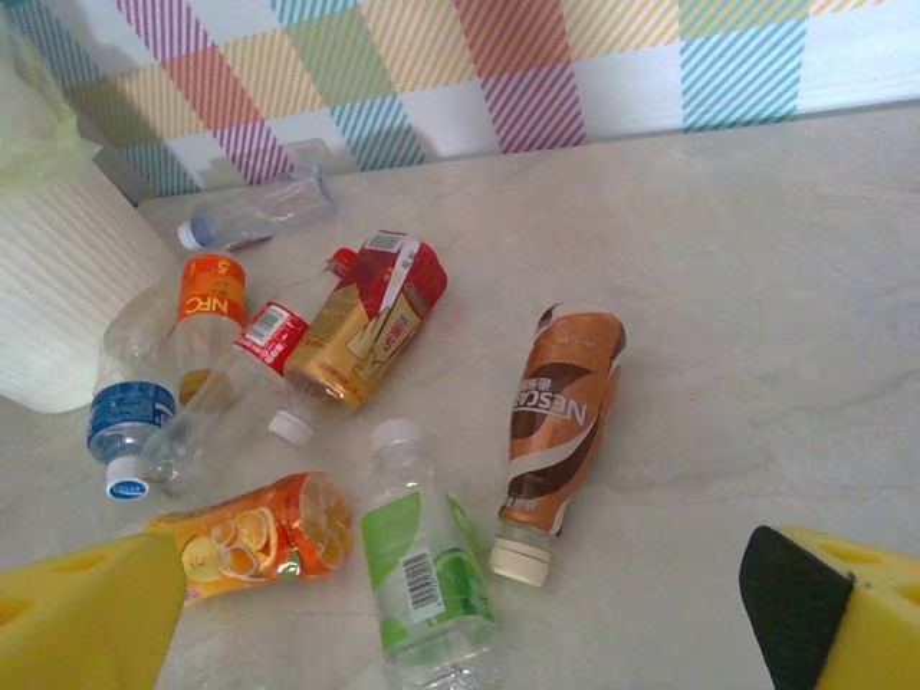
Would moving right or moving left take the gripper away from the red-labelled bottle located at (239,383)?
Right.
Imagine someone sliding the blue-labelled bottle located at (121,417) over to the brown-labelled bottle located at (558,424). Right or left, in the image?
Right.
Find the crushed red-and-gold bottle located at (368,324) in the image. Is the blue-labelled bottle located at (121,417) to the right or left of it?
Left.
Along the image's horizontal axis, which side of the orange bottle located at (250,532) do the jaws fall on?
Right.
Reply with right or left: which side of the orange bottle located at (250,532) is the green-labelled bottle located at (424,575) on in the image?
Right.
